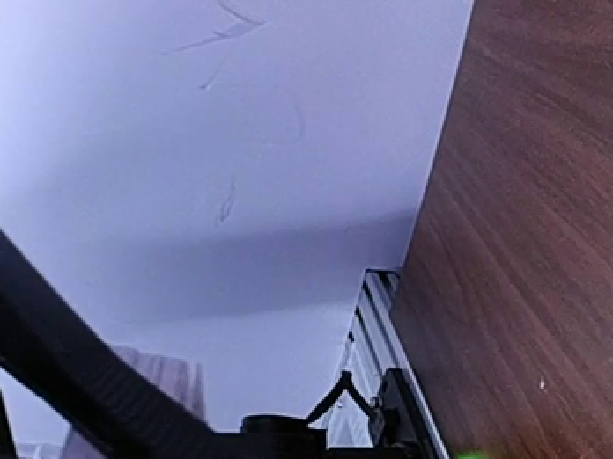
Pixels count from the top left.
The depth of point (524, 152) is 12.4 in.
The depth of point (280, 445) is 13.2 in.
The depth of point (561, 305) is 10.6 in.
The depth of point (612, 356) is 9.0 in.
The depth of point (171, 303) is 21.6 in.
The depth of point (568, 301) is 10.4 in.
